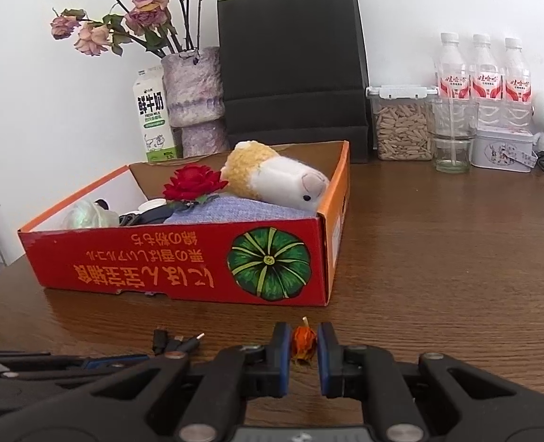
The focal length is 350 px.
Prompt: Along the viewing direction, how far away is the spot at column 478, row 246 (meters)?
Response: ~0.285 meters

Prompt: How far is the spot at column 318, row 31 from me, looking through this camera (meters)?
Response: ~0.517 meters

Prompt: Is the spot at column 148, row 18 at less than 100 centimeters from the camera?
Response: Yes

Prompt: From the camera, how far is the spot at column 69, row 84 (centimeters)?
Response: ~87.0 centimeters

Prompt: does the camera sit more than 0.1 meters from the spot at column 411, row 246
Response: Yes

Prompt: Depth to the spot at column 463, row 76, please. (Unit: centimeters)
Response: ~51.1 centimeters

